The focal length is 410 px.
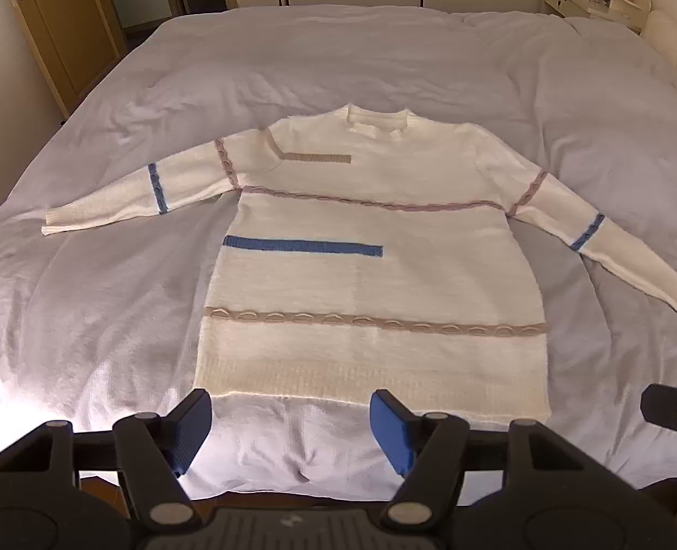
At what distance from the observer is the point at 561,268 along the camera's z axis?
0.565 metres

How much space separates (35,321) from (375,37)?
106.2 cm

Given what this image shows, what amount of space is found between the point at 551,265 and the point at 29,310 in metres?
0.816

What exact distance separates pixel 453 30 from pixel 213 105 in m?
0.782

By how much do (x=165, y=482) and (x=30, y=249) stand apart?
2.412 ft

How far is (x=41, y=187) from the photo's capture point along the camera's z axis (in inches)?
26.81

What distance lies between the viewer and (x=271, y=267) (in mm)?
544

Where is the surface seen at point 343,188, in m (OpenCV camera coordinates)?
(0.010, -0.140, 0.654)

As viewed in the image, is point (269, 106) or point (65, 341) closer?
point (65, 341)

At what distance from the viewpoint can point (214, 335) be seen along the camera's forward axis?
1.609 feet

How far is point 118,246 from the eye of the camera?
1.942 feet

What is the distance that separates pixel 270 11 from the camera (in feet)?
3.825

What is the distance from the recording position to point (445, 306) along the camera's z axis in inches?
19.94

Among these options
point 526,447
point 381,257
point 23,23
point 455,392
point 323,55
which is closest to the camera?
point 526,447

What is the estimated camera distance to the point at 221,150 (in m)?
0.713

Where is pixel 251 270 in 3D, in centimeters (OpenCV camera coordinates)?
(-11.7, -0.7, 54.0)

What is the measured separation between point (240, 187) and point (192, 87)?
37.8 centimetres

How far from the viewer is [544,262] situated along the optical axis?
0.573 meters

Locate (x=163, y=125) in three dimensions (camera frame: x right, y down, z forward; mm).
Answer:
(-358, -322, 766)

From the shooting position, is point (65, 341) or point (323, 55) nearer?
point (65, 341)

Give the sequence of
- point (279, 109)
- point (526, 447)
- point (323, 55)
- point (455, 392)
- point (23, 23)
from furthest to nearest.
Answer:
point (23, 23), point (323, 55), point (279, 109), point (455, 392), point (526, 447)

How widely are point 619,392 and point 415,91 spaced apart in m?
0.709

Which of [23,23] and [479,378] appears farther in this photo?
[23,23]
